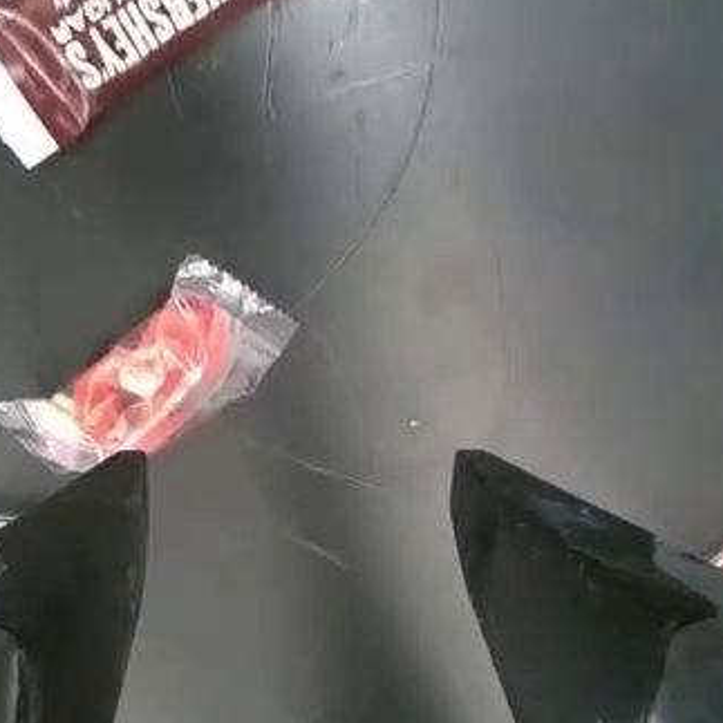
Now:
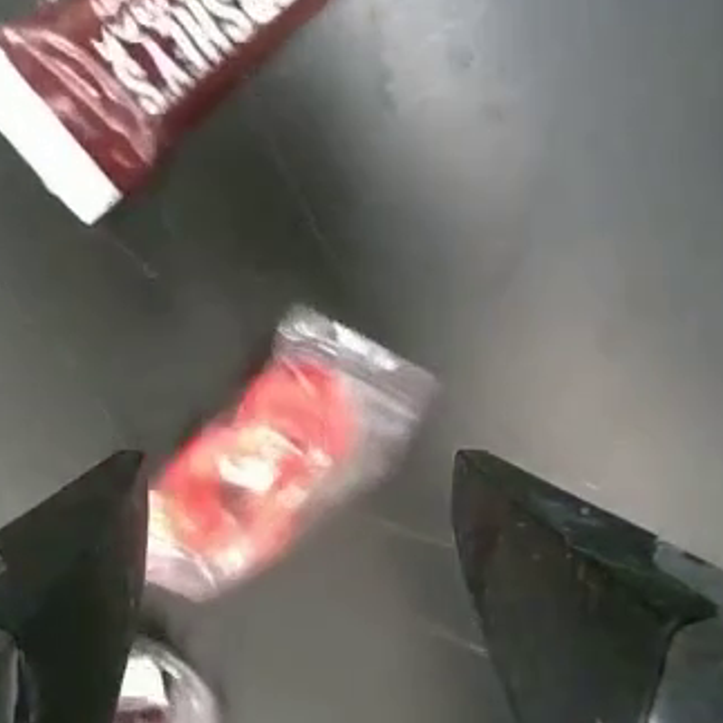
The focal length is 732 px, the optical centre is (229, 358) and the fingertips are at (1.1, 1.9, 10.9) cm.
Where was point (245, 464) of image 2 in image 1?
[140, 376]
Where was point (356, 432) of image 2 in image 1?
[228, 357]
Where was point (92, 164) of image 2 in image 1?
[37, 121]
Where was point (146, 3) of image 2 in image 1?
[94, 2]
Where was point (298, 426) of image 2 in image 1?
[184, 347]
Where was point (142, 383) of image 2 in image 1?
[62, 306]
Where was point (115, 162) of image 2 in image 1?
[56, 121]
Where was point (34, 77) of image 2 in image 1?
out of view
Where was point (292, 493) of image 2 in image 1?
[174, 403]
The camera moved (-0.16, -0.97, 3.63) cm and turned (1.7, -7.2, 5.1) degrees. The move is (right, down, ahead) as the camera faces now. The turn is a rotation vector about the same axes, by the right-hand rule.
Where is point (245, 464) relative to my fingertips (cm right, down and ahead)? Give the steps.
Match in image 1: (140, 376)
Lens distortion: small
With the camera's turn undone = (140, 376) rotated by (-1.7, 7.2, -5.1) degrees = (235, 401)
Disparity in y = 401 - 464 = -63 px
Pixels from centre = 401 - 358 = 43 px
Depth = (focal length * move down - pixels from centre * move ahead) / disparity = (732 * (-0.97) - 43 * 3.63) / (-63) = (-710.04 - 156.09) / (-63) = -866.13 / (-63) = 13.7 cm
Right of the camera = (x - centre x) * depth / focal length = (245 - 229) * 13.7 / 732 = 0.3 cm
Down from the camera = (y - centre y) * depth / focal length = (464 - 358) * 13.7 / 732 = 2.0 cm
Offset = (right, down, depth) - fingertips = (0.3, 2.0, 13.7) - (1.1, 1.9, 10.9) = (-0.8, 0.1, 2.8) cm
Between the fingers? no
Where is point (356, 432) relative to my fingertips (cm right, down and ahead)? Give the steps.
Match in image 1: (228, 357)
Lens distortion: small
With the camera's turn undone = (228, 357) rotated by (-1.7, 7.2, -5.1) degrees = (321, 375)
Disparity in y = 375 - 432 = -57 px
Pixels from centre = 375 - 358 = 17 px
Depth = (focal length * move down - pixels from centre * move ahead) / disparity = (732 * (-0.97) - 17 * 3.63) / (-57) = (-710.04 - 61.71) / (-57) = -771.75 / (-57) = 13.5 cm
Right of the camera = (x - centre x) * depth / focal length = (356 - 229) * 13.5 / 732 = 2.3 cm
Down from the camera = (y - centre y) * depth / focal length = (432 - 358) * 13.5 / 732 = 1.4 cm
Offset = (right, down, depth) - fingertips = (2.3, 1.4, 13.5) - (1.1, 1.9, 10.9) = (1.2, -0.5, 2.6) cm
Between the fingers? no
